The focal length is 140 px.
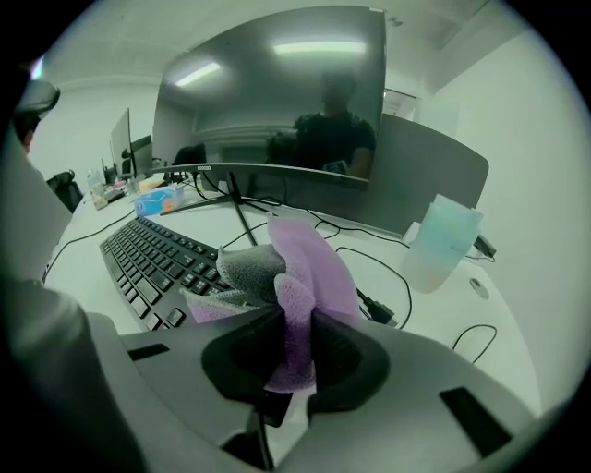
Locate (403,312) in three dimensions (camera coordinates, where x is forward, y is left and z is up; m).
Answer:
(0.157, -0.143, -0.103)

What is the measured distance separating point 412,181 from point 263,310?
349 millimetres

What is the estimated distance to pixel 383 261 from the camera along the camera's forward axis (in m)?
0.241

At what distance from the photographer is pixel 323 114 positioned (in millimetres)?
164

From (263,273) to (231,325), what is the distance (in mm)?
54

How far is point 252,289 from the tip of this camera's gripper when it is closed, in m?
0.036

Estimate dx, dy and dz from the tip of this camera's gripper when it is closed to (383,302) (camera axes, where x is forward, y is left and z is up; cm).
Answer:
(6.5, -12.4, -3.7)

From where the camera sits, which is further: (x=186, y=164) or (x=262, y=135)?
(x=186, y=164)

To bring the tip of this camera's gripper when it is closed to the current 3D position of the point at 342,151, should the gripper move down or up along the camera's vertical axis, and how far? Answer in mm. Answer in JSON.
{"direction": "up", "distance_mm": 180}

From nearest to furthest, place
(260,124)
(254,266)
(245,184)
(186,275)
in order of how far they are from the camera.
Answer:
1. (254,266)
2. (186,275)
3. (260,124)
4. (245,184)

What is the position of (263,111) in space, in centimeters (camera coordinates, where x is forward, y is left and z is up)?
(18.0, 6.0, 21.0)

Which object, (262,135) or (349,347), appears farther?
(262,135)

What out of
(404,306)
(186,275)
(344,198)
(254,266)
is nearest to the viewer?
(254,266)

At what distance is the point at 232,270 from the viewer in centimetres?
11.3

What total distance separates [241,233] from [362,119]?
280mm

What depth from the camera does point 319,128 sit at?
0.174m

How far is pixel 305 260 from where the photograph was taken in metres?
0.104

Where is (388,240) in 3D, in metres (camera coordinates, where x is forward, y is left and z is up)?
(0.305, -0.210, -0.004)

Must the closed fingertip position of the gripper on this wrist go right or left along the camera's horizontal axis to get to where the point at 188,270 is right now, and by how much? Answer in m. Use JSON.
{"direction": "left", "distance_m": 0.126}

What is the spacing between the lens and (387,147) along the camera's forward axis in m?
0.226

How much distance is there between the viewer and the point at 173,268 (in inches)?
5.35

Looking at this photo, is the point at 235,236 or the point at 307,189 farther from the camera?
the point at 307,189

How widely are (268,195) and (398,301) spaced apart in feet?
1.256

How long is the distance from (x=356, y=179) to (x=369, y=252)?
0.146 meters

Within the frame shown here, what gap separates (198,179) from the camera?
49.3cm

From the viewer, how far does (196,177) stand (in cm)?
30.4

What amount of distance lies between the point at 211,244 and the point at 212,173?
0.310 meters
